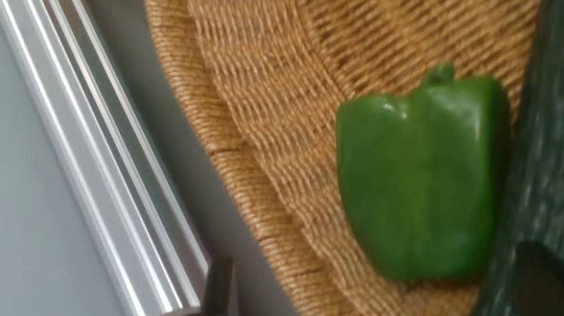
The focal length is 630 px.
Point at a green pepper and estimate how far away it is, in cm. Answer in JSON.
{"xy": [423, 188], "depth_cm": 22.8}
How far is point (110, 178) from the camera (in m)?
0.543
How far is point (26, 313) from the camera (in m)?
0.506
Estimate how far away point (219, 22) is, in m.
0.318
